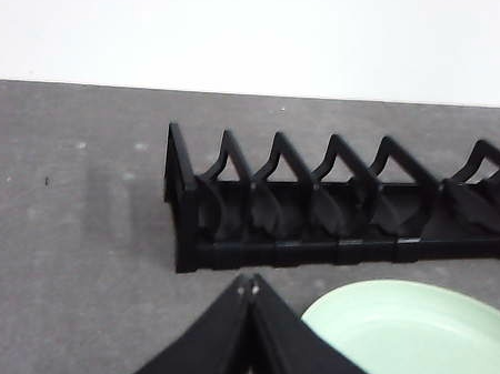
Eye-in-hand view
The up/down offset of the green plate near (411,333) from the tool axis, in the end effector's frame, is 0.159 meters down.
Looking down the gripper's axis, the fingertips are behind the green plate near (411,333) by 0.198 meters.
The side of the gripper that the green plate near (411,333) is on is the right.
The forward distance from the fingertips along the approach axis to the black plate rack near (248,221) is 0.288 meters.
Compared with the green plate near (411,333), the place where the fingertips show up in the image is higher.
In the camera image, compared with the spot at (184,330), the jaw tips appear higher.
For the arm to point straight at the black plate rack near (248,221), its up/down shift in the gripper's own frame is 0.109 meters down.
